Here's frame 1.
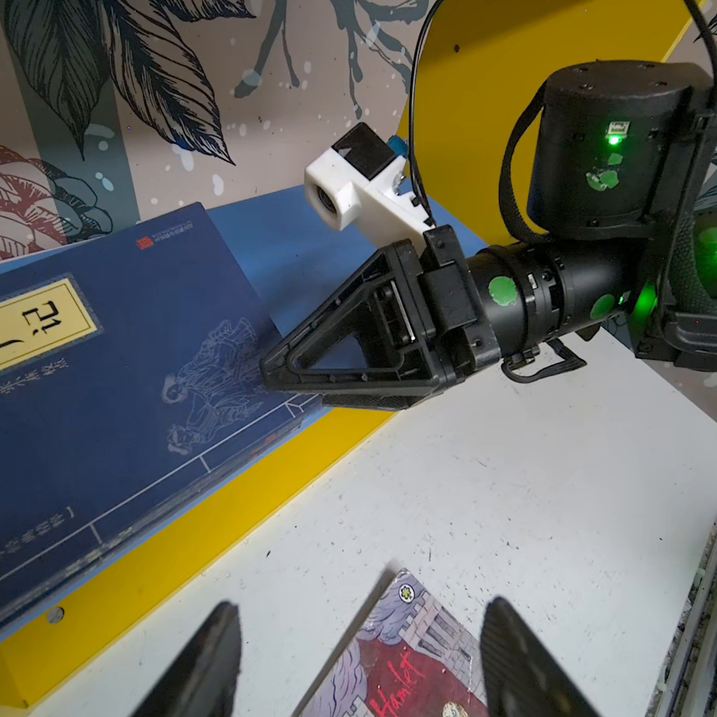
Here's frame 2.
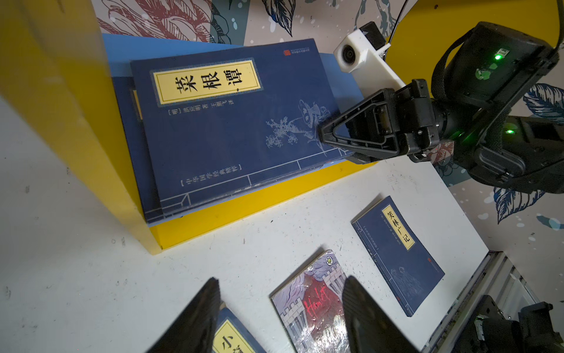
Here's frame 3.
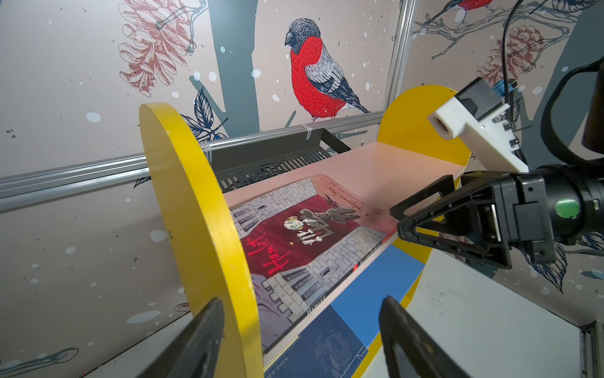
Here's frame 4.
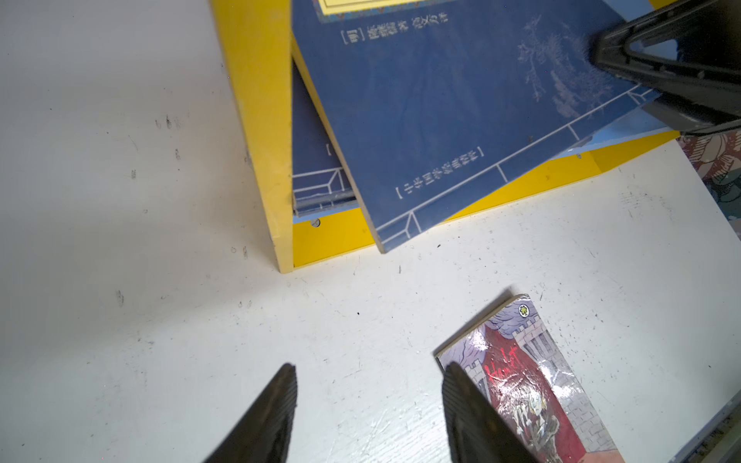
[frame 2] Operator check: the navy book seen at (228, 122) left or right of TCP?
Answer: The navy book seen at (228, 122)? left.
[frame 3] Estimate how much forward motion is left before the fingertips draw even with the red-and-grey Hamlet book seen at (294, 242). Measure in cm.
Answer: About 10.4 cm along the axis.
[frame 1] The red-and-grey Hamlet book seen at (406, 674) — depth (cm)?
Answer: 32.7 cm, roughly.
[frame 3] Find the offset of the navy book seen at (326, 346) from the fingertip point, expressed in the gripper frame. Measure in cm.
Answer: 4.4 cm to the right, 28.6 cm down and 13.5 cm forward, gripper frame.
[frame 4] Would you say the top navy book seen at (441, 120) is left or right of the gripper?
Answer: Right.
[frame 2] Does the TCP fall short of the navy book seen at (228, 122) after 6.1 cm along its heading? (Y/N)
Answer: Y
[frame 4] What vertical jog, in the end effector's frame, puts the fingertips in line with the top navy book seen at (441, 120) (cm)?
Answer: Target offset 7.4 cm up.
